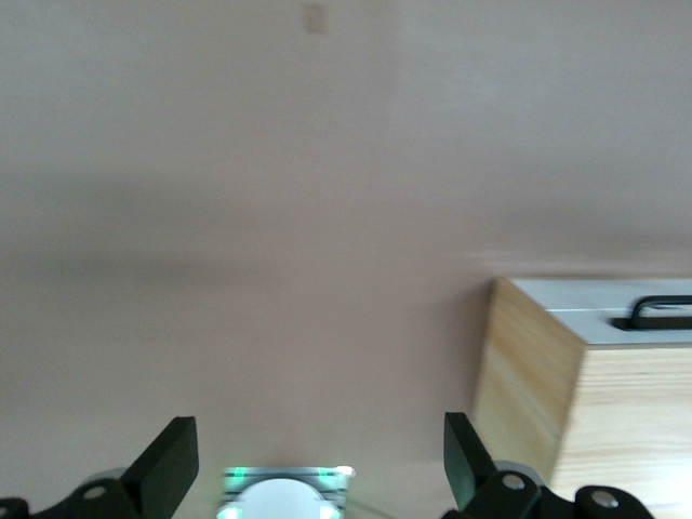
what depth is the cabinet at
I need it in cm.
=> 47.5cm.
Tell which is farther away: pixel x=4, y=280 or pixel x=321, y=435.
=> Pixel x=321, y=435.
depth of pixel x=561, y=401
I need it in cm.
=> 43.6cm.
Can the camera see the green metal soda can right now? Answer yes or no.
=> No.
